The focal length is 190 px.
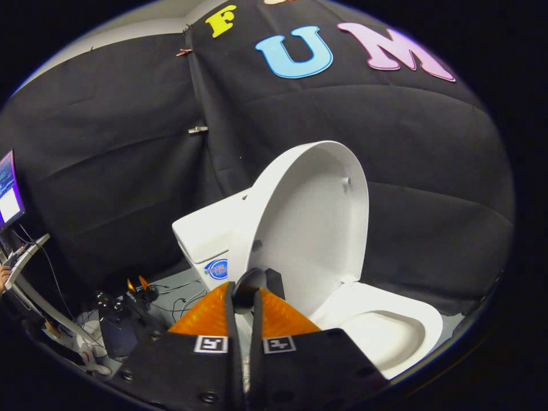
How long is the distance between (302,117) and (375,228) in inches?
21.96

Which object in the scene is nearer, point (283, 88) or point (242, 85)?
point (283, 88)

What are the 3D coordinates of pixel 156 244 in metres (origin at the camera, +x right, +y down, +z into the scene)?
(-0.666, 0.255, 0.893)

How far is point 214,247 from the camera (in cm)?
23.6

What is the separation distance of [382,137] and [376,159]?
90mm

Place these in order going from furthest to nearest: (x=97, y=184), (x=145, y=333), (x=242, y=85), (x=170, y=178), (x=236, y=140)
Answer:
(x=236, y=140), (x=170, y=178), (x=242, y=85), (x=97, y=184), (x=145, y=333)

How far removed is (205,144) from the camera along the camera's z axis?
1.032 metres

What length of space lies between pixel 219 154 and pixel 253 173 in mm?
260

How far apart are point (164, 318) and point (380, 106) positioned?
143.1cm

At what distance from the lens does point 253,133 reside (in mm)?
882

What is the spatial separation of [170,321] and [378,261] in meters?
1.059

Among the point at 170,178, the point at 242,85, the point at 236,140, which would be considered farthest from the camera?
the point at 236,140

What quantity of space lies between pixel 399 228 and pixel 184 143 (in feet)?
3.738

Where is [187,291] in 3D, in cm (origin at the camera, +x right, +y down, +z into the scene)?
(-48.9, 57.7, 89.7)

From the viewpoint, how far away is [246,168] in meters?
1.045

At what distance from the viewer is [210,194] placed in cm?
110.3

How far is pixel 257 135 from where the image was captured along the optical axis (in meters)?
0.872

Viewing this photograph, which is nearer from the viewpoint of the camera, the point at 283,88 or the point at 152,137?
the point at 283,88

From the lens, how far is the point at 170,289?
921 millimetres

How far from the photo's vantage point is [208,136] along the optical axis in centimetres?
101.9

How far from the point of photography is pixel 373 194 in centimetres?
59.3

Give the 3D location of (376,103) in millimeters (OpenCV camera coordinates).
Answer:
(343, -372, 445)

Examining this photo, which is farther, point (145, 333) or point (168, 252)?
point (168, 252)
